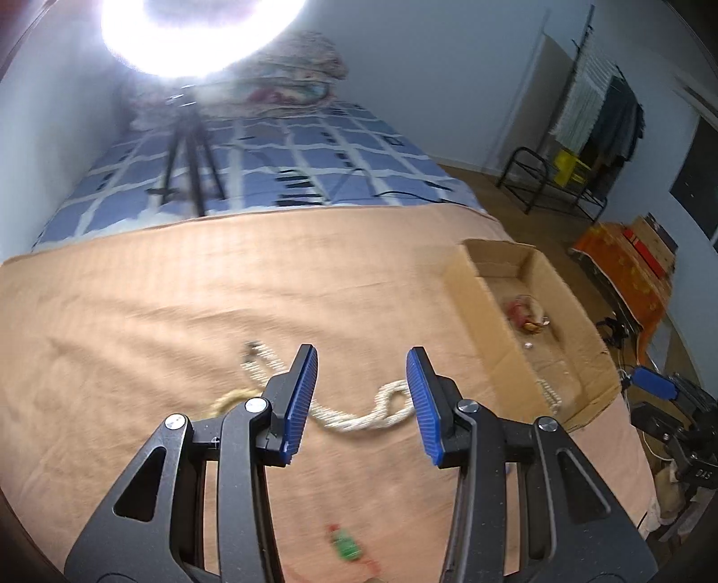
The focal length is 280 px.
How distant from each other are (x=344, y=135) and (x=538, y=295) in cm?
67.9

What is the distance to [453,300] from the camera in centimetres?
33.7

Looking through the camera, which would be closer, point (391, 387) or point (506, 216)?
point (391, 387)

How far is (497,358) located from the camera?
0.831 ft

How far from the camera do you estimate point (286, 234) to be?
1.135 feet

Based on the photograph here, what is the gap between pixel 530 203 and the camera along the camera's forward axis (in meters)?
1.492

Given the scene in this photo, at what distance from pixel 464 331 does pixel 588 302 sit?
49.77 inches

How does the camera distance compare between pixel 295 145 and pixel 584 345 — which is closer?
pixel 584 345

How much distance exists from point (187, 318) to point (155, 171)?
414mm

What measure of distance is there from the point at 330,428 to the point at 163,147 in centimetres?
72.9

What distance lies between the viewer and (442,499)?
0.172 meters

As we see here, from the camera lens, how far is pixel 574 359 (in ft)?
0.954

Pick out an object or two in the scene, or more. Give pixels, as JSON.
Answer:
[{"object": "white bead necklace", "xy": [350, 423]}]

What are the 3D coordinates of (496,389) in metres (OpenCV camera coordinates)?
(0.145, 0.112, 0.254)

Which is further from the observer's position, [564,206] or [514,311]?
[564,206]

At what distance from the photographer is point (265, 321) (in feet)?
0.843

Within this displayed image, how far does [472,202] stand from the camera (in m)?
0.599

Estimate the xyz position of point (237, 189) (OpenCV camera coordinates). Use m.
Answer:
(-0.214, -0.166, 0.431)
